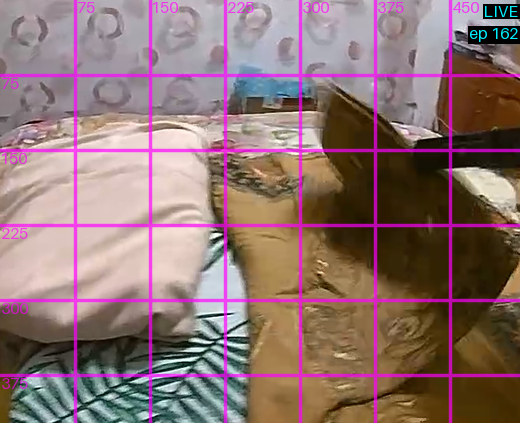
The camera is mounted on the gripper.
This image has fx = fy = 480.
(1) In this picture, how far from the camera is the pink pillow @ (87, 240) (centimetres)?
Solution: 23.7 cm
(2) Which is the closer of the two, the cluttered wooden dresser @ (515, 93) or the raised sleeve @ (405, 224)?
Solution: the raised sleeve
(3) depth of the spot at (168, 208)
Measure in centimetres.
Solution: 26.8 cm
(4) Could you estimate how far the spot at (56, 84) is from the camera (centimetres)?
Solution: 189.1 cm
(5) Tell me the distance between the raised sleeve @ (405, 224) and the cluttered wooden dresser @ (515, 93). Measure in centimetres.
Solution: 180.2 cm
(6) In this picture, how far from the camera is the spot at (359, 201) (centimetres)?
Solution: 33.3 cm
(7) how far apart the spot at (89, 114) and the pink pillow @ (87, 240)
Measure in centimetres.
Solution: 190.8 cm
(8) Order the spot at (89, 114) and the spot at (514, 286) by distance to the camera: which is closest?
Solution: the spot at (514, 286)
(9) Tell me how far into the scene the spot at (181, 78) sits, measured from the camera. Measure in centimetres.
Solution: 200.9 cm
